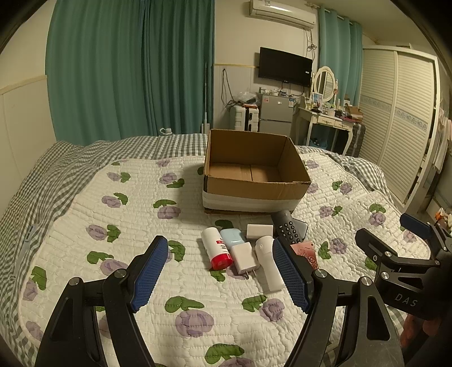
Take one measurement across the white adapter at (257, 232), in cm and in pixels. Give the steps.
Real size: about 5.2 cm
Opposite edges: (246, 232), (273, 233)
Size in pixels = sqrt((273 - 246)^2 + (233 - 232)^2) = 27 px
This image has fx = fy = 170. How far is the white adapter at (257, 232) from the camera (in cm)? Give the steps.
Depth = focal length * real size / size in pixels = 170 * 5.2 / 27 = 32.7 cm
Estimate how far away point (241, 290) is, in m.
0.248
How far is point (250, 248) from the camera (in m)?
0.306
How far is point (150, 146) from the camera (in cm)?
59.5
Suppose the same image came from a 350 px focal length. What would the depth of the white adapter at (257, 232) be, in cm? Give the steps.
Depth = focal length * real size / size in pixels = 350 * 5.2 / 27 = 67.4 cm
